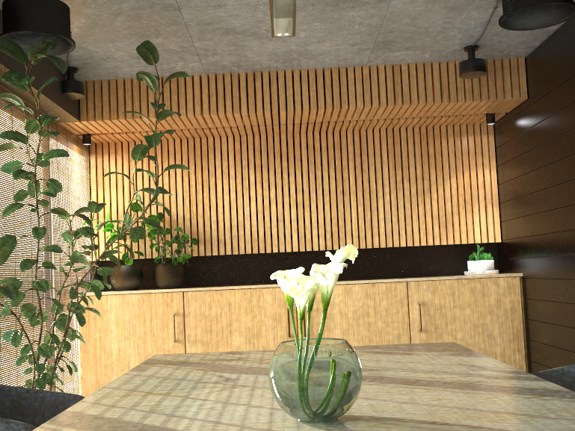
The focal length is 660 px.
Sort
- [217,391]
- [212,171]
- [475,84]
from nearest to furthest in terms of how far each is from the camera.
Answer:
1. [217,391]
2. [475,84]
3. [212,171]

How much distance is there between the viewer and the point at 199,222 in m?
7.93

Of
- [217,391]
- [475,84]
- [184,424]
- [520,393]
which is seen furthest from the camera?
[475,84]

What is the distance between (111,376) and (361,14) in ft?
15.0

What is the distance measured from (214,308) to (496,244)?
351cm

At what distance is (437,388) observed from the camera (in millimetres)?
2515

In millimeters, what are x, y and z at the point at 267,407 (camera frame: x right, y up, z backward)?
(-70, -664, -2275)

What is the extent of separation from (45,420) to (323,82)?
4915 mm

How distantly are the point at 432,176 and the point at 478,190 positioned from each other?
1.87ft

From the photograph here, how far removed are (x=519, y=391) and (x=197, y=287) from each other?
5183mm

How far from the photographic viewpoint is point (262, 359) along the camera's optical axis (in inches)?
140

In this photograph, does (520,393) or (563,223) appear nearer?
(520,393)

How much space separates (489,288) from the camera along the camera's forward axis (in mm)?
7263

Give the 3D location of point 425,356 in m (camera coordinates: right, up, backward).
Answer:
(0.71, -0.73, -3.41)

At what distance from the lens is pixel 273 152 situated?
8001mm

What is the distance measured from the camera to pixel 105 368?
718 cm

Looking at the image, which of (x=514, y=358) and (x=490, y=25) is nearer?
(x=490, y=25)

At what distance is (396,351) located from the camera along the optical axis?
12.0 feet

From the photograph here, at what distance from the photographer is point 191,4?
16.9 feet

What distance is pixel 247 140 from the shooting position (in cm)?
821

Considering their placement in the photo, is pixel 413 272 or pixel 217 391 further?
pixel 413 272

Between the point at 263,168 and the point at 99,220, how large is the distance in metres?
2.07

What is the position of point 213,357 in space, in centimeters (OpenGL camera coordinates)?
(-42, -81, -375)
